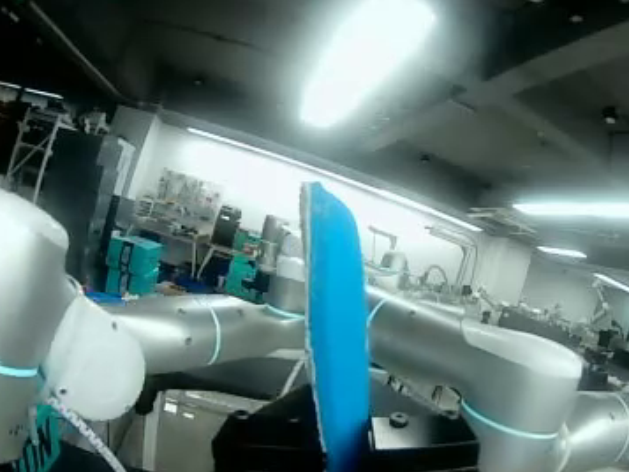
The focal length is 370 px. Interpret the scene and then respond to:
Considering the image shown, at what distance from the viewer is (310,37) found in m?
2.26

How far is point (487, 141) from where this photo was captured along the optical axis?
303.3cm

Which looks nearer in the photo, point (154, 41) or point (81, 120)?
point (154, 41)

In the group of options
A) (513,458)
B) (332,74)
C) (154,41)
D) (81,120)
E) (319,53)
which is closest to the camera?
(513,458)

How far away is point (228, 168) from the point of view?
13.463 ft

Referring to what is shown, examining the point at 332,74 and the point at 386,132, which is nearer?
the point at 332,74

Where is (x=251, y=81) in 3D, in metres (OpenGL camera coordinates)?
(-0.615, 1.439, -3.250)

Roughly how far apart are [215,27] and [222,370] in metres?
2.40

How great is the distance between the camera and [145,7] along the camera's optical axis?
2300mm

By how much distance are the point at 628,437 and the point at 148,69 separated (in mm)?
4467

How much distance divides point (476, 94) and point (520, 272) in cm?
292.9

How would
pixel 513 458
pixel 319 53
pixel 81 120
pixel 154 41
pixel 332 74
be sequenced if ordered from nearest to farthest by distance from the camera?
pixel 513 458
pixel 332 74
pixel 319 53
pixel 154 41
pixel 81 120

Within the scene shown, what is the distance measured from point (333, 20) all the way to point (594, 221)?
11.375ft

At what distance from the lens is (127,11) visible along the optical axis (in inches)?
94.04

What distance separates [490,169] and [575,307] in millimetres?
2278

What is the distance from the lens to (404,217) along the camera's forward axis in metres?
4.26

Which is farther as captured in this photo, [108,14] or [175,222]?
[175,222]

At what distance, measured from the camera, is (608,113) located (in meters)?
1.81

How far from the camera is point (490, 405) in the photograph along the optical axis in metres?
0.31

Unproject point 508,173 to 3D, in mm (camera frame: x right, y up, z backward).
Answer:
(2057, 672, -3547)

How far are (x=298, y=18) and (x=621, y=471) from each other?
4451 mm

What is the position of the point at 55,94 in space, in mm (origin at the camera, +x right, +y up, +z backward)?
(-3048, 1611, -3309)

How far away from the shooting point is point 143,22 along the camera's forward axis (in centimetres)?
254.2
